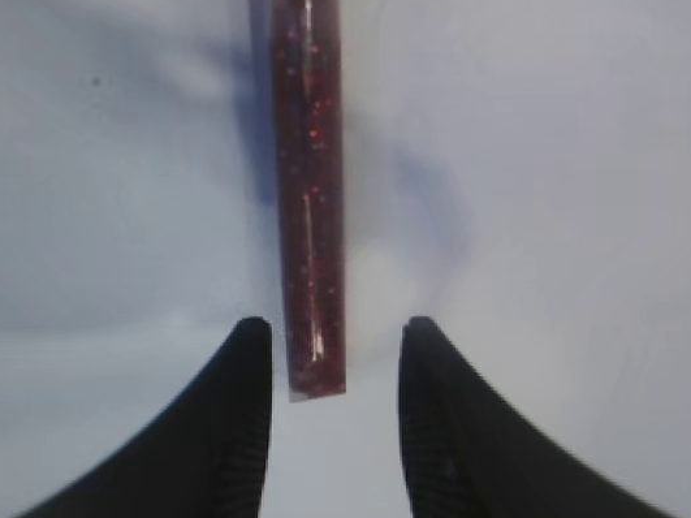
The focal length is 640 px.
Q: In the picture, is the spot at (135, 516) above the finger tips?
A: no
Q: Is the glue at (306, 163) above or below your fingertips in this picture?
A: above
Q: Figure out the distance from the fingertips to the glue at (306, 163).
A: 3.9 cm
